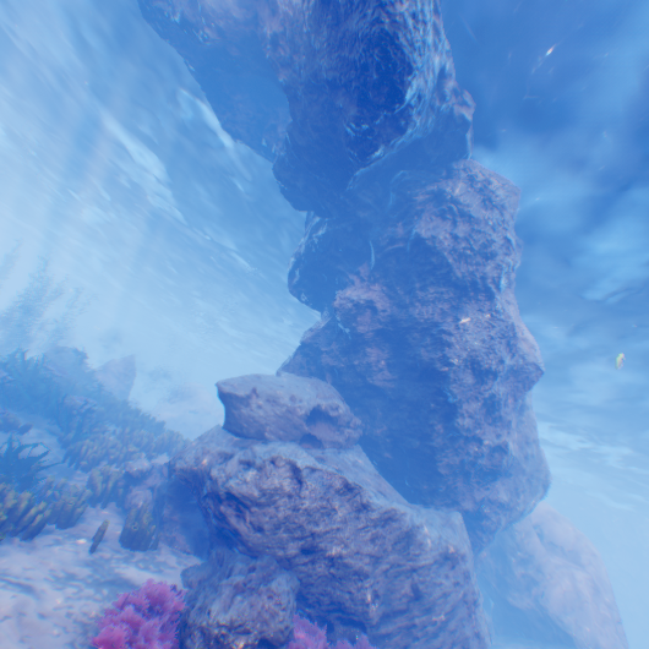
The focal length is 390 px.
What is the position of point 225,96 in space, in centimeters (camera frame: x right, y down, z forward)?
(-296, -690, 1207)

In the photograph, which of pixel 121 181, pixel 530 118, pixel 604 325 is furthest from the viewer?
pixel 121 181

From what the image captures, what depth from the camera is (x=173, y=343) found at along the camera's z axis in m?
73.4

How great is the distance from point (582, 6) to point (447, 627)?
13.2 m

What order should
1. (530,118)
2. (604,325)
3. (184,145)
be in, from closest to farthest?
1. (530,118)
2. (604,325)
3. (184,145)

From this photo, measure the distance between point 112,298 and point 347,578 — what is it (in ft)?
201

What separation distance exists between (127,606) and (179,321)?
49.7 meters

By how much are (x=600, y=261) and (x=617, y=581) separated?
37428 millimetres

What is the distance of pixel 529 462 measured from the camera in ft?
44.1

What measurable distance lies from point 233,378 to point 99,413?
7.55 meters

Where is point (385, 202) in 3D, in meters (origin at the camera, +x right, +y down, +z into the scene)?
(1.80, -3.58, 11.53)

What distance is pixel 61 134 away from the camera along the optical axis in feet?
69.8

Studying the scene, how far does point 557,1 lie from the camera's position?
755 cm

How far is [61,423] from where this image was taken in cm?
1224

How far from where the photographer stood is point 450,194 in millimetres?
10493

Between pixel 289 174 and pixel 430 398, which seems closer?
pixel 430 398

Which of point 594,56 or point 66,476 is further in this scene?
point 66,476

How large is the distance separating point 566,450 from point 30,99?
40.3m

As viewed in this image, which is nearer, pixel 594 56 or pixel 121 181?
pixel 594 56

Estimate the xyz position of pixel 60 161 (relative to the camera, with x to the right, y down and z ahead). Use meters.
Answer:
(-15.90, -9.87, 24.33)

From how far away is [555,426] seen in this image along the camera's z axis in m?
26.5

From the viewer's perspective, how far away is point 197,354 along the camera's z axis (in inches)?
2838

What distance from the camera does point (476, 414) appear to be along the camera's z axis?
10.3m
